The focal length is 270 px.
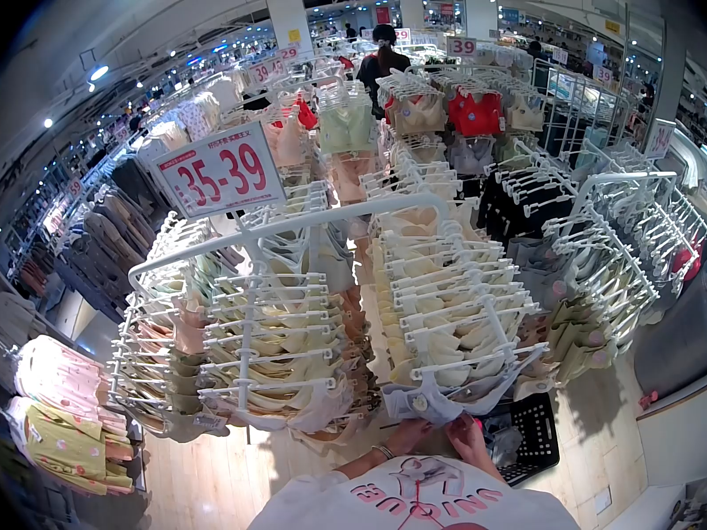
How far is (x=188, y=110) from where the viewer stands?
279.1cm

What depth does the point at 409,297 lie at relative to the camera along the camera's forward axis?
18.64 inches

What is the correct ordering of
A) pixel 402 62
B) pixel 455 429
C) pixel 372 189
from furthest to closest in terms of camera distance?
pixel 402 62 → pixel 372 189 → pixel 455 429

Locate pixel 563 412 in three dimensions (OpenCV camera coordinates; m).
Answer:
(1.253, 0.885, 1.084)

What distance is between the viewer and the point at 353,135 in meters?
1.234

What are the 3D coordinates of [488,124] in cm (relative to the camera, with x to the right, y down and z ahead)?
(76.6, -82.0, 127.9)

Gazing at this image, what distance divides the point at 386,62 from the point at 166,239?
175.6 centimetres

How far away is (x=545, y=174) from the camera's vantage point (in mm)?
607

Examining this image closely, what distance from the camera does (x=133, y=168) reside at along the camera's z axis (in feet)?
7.063

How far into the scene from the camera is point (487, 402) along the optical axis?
1.491 feet

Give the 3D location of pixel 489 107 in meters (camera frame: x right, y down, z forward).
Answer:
(0.772, -0.923, 1.237)

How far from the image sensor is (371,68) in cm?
159.3

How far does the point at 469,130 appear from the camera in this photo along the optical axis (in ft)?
4.307

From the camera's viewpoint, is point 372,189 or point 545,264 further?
point 372,189

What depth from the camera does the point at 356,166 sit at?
1527 millimetres

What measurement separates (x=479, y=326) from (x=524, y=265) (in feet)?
0.805

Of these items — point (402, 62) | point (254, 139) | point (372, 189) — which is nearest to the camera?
point (254, 139)

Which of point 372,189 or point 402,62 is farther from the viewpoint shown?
point 402,62

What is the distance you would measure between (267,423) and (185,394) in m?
0.263

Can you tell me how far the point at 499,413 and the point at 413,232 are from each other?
117.3 cm

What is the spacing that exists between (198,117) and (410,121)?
10.624ft

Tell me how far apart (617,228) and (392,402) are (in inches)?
33.81
